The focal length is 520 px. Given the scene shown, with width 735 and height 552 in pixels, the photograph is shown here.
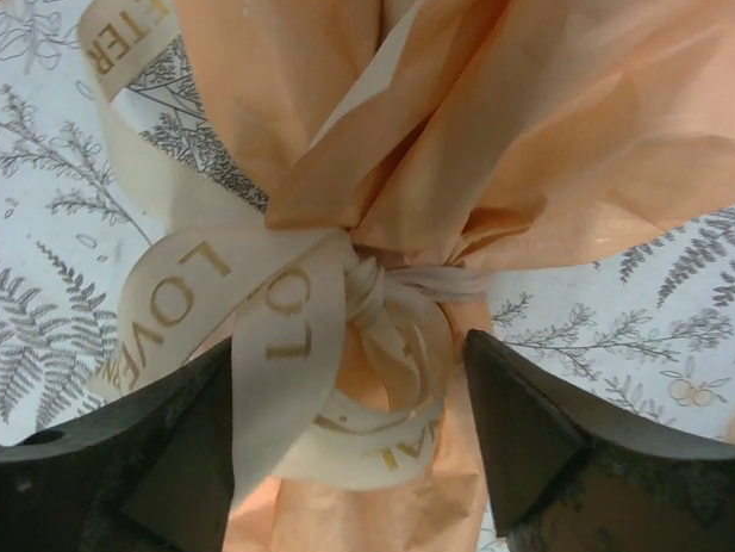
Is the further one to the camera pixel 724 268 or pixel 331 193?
pixel 724 268

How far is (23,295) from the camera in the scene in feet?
0.728

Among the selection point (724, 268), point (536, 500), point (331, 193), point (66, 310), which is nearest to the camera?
point (536, 500)

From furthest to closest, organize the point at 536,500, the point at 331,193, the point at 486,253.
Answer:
the point at 486,253 > the point at 331,193 > the point at 536,500

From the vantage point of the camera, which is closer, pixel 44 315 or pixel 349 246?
pixel 349 246

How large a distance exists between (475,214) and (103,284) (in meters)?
0.164

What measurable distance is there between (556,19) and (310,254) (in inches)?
2.77

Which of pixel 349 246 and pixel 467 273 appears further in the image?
pixel 467 273

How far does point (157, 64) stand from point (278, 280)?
123 mm

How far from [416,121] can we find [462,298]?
0.057 metres

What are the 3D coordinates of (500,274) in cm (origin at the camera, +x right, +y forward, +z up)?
(5.2, 20.3, 0.0)

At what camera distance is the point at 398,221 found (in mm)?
125

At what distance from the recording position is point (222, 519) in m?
0.118

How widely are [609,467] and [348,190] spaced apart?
0.257 ft

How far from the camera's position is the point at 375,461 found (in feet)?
0.439

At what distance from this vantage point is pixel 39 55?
18.9 cm

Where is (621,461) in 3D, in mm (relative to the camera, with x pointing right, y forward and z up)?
(31, 63, -23)

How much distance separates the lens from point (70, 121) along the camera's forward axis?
0.196m

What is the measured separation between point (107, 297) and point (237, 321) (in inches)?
5.39

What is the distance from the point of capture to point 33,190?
206 millimetres

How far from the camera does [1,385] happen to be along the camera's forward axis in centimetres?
23.8

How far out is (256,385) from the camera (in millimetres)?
111

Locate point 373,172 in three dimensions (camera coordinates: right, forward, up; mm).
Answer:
(1, 121, 24)
